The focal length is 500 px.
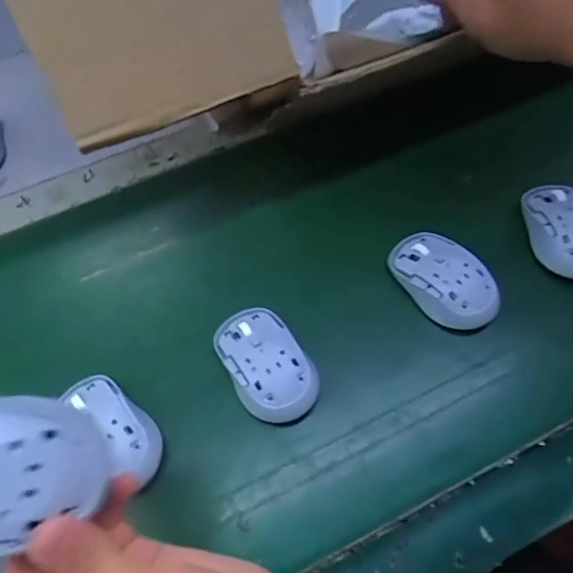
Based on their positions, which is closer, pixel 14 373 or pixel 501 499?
pixel 501 499

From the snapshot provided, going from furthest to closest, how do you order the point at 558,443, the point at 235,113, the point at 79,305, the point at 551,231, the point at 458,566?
1. the point at 79,305
2. the point at 235,113
3. the point at 551,231
4. the point at 558,443
5. the point at 458,566

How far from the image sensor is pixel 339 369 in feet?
2.041

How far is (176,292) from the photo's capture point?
1.859ft

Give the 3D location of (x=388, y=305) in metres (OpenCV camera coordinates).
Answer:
(0.116, 0.021, 0.570)

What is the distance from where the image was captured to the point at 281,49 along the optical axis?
360 mm

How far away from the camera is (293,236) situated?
0.540 m

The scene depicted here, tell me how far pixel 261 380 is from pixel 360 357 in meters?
0.251

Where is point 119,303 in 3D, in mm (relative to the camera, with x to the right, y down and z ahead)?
(-188, 19, 566)

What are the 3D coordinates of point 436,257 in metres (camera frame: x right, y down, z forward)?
(0.129, -0.025, 0.431)

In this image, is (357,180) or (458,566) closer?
(458,566)

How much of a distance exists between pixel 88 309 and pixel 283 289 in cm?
22.0

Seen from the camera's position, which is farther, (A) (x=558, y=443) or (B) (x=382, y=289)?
(B) (x=382, y=289)

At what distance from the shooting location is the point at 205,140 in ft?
1.754

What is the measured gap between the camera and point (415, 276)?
16.95 inches

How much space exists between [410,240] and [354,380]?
0.770 feet

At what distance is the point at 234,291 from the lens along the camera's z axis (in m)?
0.567

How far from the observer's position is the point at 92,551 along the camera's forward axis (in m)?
0.204

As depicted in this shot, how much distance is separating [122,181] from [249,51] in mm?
225

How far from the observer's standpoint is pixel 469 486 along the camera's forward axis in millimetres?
376

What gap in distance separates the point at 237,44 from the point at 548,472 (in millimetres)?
394

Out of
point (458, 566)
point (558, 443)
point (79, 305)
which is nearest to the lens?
point (458, 566)

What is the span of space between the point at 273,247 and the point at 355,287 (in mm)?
106
